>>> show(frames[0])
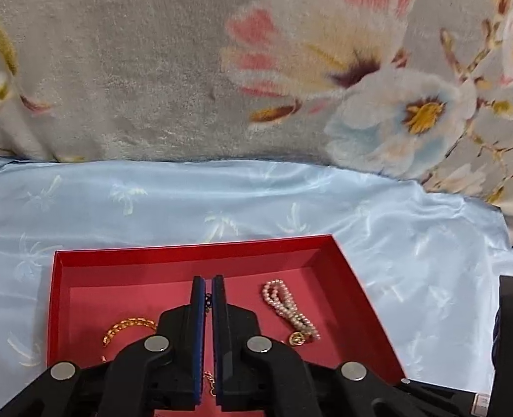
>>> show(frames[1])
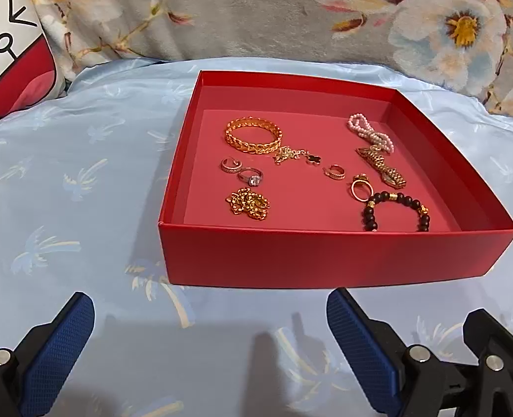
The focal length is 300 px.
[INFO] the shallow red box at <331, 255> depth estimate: 6 inches
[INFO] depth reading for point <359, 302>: 7 inches
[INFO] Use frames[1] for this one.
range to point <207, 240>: 6 inches
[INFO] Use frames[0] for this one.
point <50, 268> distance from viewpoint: 8 inches
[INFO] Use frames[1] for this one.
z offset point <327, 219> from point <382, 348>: 6 inches
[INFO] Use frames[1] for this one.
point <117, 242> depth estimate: 7 inches
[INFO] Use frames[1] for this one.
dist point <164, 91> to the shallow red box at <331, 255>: 12 inches
